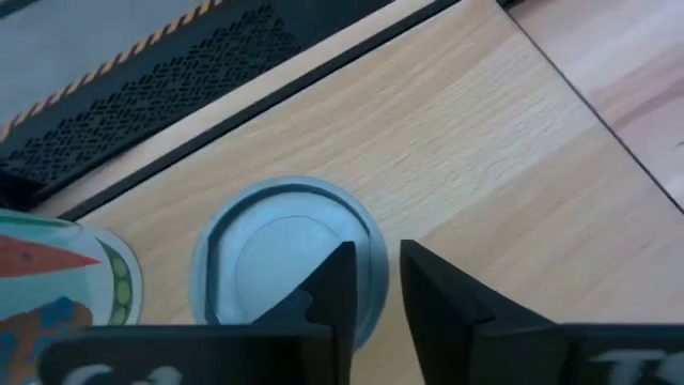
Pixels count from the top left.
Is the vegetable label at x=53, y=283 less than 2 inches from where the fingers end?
No
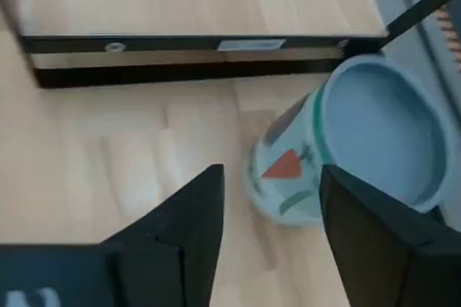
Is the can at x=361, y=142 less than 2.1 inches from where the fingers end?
Yes
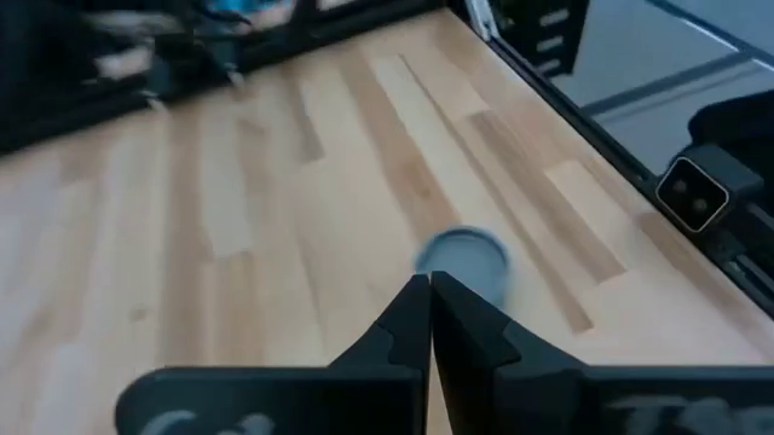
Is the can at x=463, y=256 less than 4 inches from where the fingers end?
No
